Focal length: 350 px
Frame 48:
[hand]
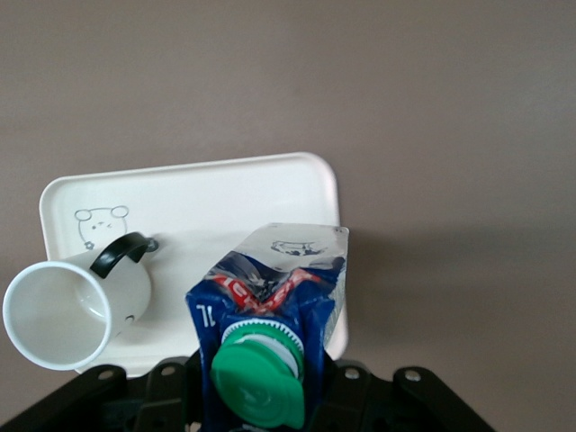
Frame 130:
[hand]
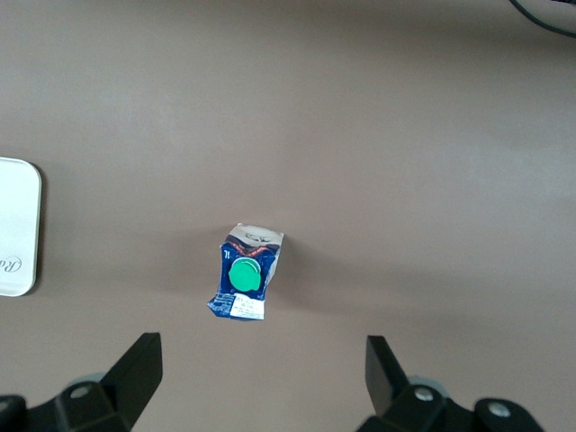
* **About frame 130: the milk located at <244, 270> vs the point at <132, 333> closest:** milk located at <244, 270>
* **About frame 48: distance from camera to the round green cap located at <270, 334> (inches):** 4.2
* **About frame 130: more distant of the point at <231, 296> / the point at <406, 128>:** point at <406, 128>
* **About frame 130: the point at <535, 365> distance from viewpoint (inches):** 22.4
